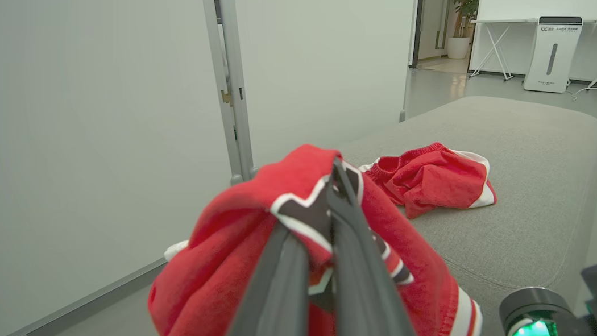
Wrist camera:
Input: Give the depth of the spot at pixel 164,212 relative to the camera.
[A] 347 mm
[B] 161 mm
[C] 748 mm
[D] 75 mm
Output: [C] 748 mm
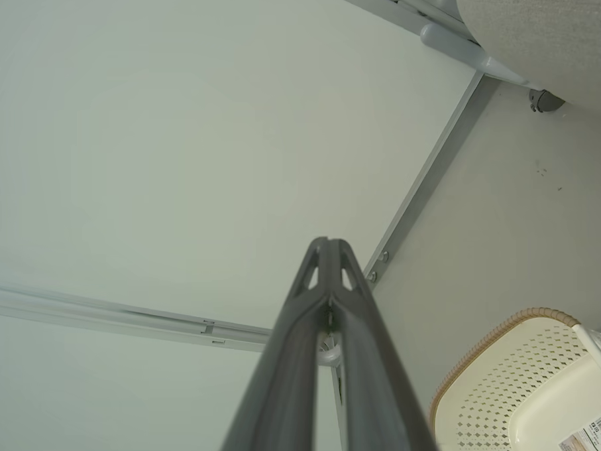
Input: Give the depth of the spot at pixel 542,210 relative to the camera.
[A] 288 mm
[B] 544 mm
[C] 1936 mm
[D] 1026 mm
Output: [B] 544 mm
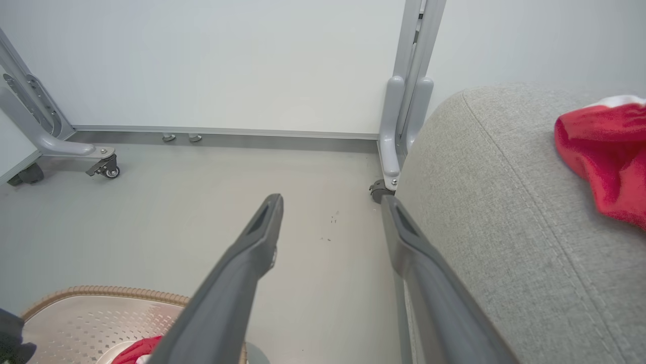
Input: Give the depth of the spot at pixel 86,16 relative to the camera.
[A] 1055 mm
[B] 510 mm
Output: [B] 510 mm
